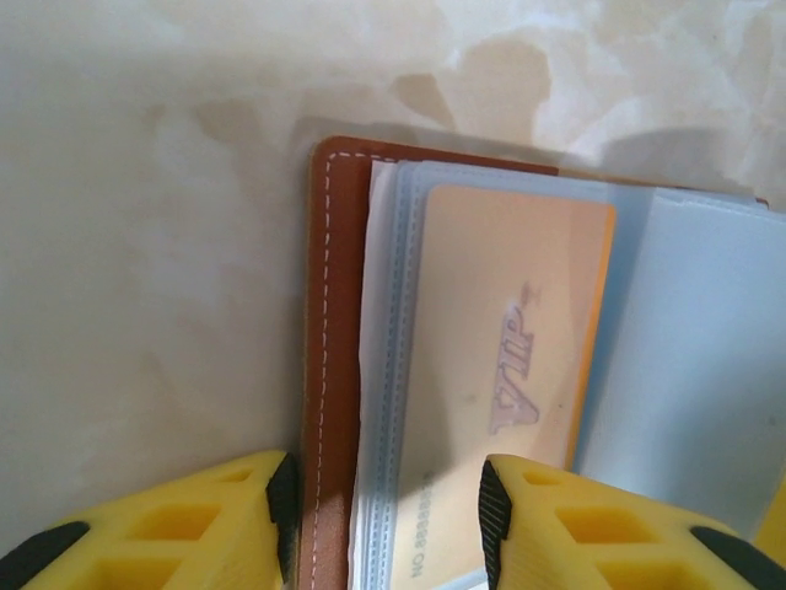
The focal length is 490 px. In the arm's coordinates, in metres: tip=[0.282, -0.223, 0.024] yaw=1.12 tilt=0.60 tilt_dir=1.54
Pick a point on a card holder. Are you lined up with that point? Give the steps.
Card holder: at (332, 369)
Spot straight below the gripper: (383, 470)
Gap right in the image ~ -0.008 m
Gap up in the image ~ 0.022 m
Image right, in the arm's axes = (cos(yaw), sin(yaw)) = (cos(1.12), sin(1.12)) = (0.436, 0.900)
Image up, in the arm's axes = (-sin(yaw), cos(yaw)) = (-0.900, 0.436)
Move = gap right * image right + gap up * image up = -0.008 * (0.436, 0.900) + 0.022 * (-0.900, 0.436) = (-0.023, 0.002) m
New position = tip + move = (0.282, -0.223) + (-0.023, 0.002) = (0.259, -0.221) m
Distance to move = sqrt((-0.023)**2 + 0.002**2) = 0.023 m
Lined up (within 0.02 m)? 0.023 >= 0.02, so no
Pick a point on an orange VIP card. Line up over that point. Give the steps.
Orange VIP card: at (516, 344)
Spot straight below the gripper: (383, 470)
Gap right in the image ~ 0.032 m
Gap up in the image ~ 0.022 m
Image right, in the arm's axes = (cos(yaw), sin(yaw)) = (cos(1.12), sin(1.12)) = (0.436, 0.900)
Image up, in the arm's axes = (-sin(yaw), cos(yaw)) = (-0.900, 0.436)
Move = gap right * image right + gap up * image up = 0.032 * (0.436, 0.900) + 0.022 * (-0.900, 0.436) = (-0.006, 0.038) m
New position = tip + move = (0.282, -0.223) + (-0.006, 0.038) = (0.276, -0.185) m
Distance to move = sqrt((-0.006)**2 + 0.038**2) = 0.038 m
Lined up to begin with (within 0.02 m)? 0.038 >= 0.02, so no
